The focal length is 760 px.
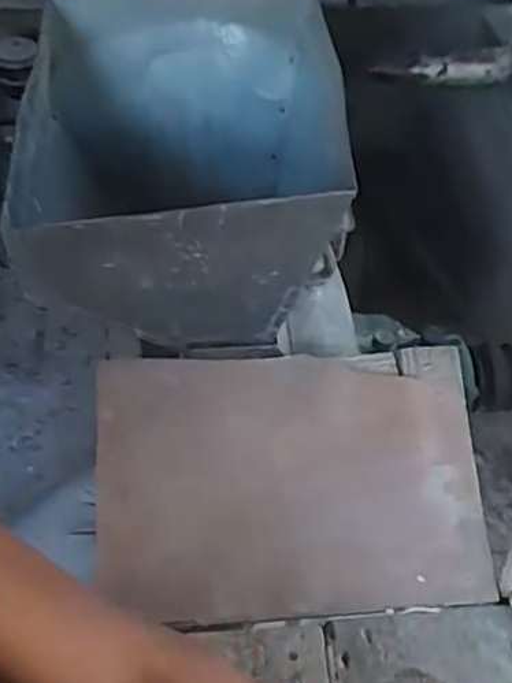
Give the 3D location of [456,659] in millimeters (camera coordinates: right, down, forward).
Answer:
(151, 239, 544)

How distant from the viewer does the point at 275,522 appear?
0.60 m

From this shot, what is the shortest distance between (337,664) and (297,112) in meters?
0.47

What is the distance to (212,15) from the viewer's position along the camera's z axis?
68.2cm

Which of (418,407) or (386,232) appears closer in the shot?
(418,407)

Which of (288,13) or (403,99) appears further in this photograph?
(403,99)

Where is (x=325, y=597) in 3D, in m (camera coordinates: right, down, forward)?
(0.055, 0.202, 0.580)

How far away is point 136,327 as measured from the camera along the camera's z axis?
64.0 cm

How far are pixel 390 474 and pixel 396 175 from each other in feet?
4.45

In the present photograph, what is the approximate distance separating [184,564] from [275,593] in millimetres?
76

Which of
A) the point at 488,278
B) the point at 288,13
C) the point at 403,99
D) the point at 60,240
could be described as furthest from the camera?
the point at 488,278

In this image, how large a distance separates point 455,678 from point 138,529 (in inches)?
10.58

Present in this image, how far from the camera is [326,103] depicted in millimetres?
674

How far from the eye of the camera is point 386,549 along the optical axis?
59.6 centimetres

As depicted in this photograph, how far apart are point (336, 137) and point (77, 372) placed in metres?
1.39

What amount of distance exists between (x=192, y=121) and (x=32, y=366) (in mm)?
1348

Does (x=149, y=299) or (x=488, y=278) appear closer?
(x=149, y=299)

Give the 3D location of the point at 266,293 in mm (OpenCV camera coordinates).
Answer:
(9, -36, 599)

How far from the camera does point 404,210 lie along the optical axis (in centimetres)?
192.0

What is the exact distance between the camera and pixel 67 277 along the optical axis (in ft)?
1.80

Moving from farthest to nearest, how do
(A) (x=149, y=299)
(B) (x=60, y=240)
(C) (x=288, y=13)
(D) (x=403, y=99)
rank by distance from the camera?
1. (D) (x=403, y=99)
2. (C) (x=288, y=13)
3. (A) (x=149, y=299)
4. (B) (x=60, y=240)

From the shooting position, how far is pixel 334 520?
0.61 m

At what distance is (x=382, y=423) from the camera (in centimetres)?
63.4
